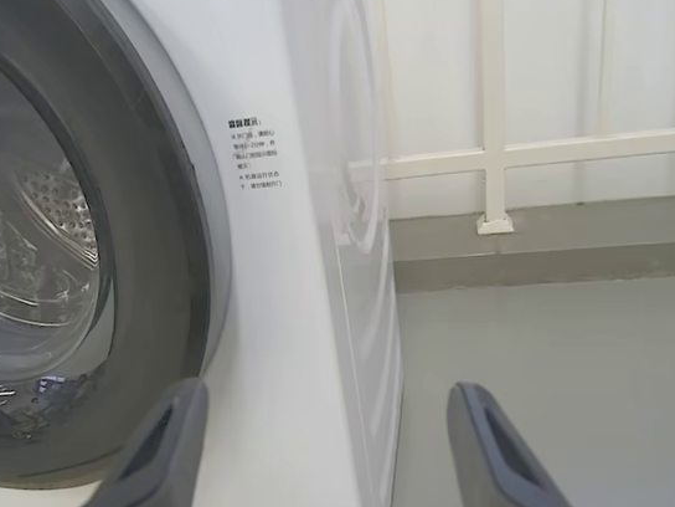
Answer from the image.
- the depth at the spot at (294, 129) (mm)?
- 385 mm.
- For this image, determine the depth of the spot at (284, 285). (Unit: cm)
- 42.6 cm.
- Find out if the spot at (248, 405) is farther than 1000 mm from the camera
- No.
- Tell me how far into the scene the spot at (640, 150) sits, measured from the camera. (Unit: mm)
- 1143 mm.
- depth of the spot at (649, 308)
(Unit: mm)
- 1076 mm.
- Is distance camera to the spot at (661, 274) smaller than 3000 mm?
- Yes.
